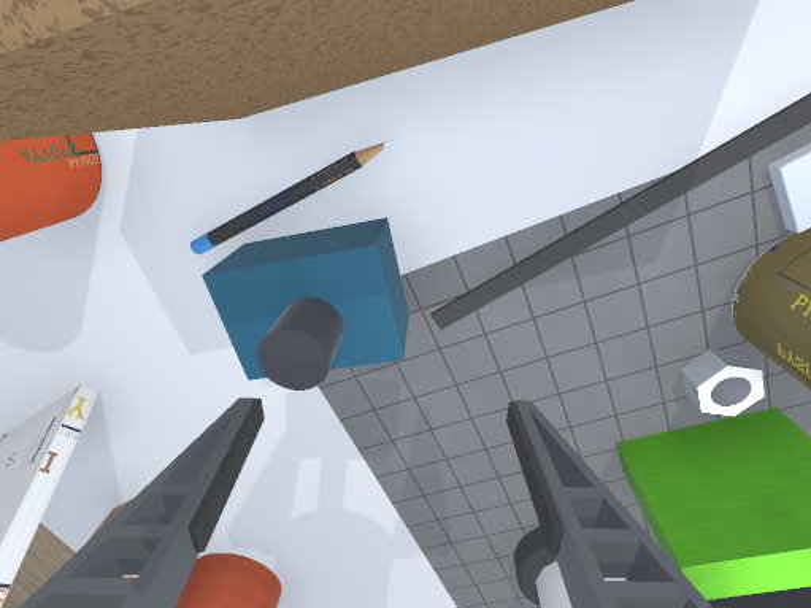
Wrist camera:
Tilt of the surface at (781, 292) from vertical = 0 deg
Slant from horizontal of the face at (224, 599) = 90 deg
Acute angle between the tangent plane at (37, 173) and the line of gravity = 0 deg
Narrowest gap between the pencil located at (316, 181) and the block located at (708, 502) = 23.4 centimeters
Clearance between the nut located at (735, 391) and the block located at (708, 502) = 1.9 centimeters
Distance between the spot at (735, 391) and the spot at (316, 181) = 26.0 centimeters
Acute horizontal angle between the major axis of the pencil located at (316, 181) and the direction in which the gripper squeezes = 28 deg
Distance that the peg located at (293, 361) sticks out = 3.0 centimeters
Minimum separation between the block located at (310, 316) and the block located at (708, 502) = 16.3 centimeters
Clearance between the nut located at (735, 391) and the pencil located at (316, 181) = 21.0 centimeters
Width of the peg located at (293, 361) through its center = 2.9 centimeters
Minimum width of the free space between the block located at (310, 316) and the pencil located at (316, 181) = 0.6 centimeters
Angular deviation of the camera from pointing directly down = 26 deg
